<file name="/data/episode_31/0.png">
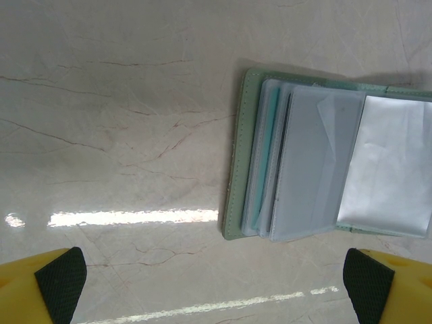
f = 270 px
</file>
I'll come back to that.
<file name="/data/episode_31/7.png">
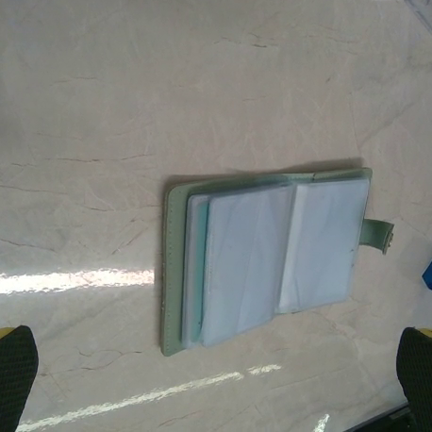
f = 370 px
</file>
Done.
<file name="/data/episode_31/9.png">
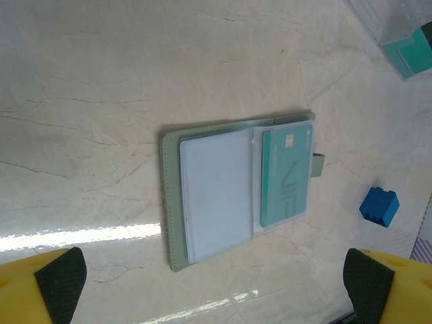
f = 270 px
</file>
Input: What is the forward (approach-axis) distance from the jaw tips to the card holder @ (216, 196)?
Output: ~9.8 centimeters
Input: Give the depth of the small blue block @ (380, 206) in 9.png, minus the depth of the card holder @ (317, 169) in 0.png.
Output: 18.9 centimeters
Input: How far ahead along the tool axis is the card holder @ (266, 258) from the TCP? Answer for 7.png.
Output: ~12.4 centimeters
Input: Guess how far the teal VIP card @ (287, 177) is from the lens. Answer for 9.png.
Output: ~23.2 centimeters
